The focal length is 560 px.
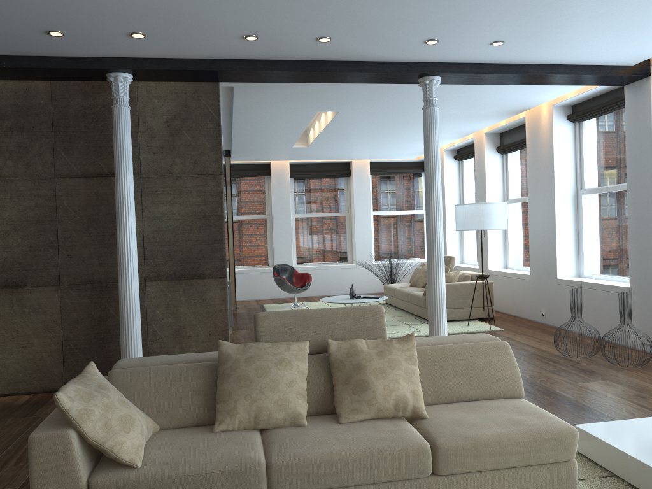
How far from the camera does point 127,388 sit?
302cm

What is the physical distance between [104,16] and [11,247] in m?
2.42

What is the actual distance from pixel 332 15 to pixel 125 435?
317cm

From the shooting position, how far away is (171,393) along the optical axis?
3.04 meters

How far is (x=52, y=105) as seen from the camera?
5.24m

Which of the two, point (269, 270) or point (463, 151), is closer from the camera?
point (463, 151)

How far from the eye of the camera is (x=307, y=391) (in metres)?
3.14

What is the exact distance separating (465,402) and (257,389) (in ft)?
3.97

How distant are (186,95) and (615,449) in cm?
455

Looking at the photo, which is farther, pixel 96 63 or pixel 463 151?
pixel 463 151

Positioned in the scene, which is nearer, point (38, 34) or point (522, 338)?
point (38, 34)

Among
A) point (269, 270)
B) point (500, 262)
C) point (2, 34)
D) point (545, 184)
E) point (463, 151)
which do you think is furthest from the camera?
point (269, 270)

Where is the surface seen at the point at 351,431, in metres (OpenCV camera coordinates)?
(0.13, 0.94, 2.85)

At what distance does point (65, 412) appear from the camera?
2.43 meters

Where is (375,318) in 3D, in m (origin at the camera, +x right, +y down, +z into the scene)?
(0.30, 0.44, 3.38)

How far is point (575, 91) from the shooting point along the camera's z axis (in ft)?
23.2

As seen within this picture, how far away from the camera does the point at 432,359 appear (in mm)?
3329

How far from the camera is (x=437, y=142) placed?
5.58 meters

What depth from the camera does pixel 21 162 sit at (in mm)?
5203

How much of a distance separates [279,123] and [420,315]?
11.8 ft

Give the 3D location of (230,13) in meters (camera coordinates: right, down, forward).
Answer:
(-0.68, -1.66, 4.06)

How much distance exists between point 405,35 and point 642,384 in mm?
3583

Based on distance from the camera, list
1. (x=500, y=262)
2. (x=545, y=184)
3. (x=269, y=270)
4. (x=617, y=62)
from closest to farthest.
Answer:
(x=617, y=62) → (x=545, y=184) → (x=500, y=262) → (x=269, y=270)
